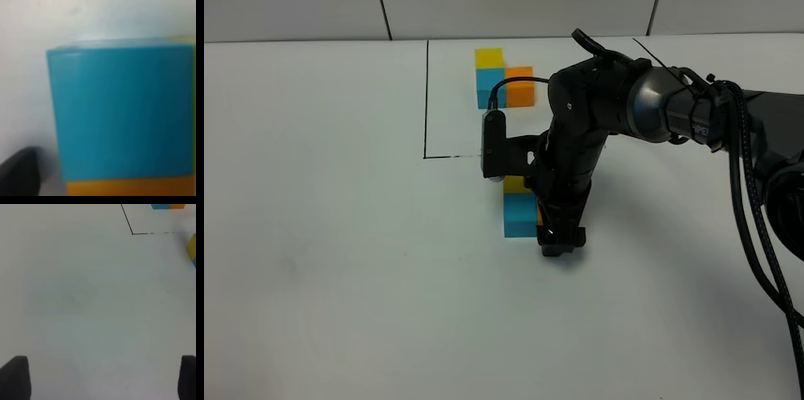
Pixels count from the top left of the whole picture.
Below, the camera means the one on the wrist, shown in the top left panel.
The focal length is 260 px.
1. How far do the arm's fingertips sit from the orange cube at <130, 188>? Roughly is fine.
around 4 centimeters
